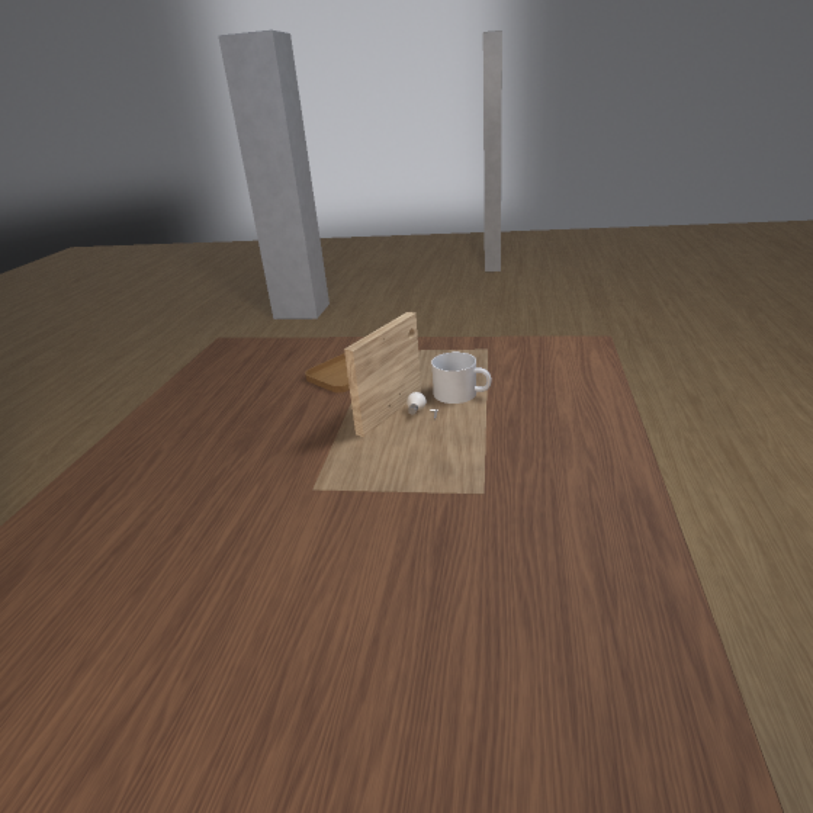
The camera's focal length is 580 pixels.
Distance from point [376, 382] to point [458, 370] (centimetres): 17.3cm
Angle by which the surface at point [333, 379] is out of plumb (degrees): 84 deg
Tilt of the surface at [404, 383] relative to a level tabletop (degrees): 90 deg
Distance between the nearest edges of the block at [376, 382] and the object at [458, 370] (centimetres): 2.8cm
